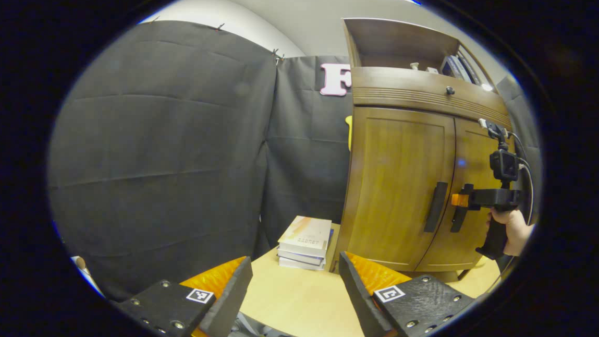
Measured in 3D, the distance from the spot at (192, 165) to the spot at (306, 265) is 0.725 metres.
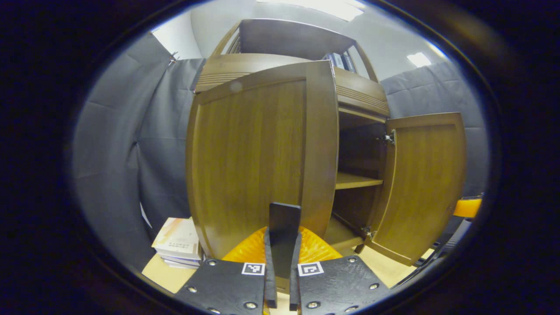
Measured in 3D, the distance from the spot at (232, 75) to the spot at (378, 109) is 0.439 metres.
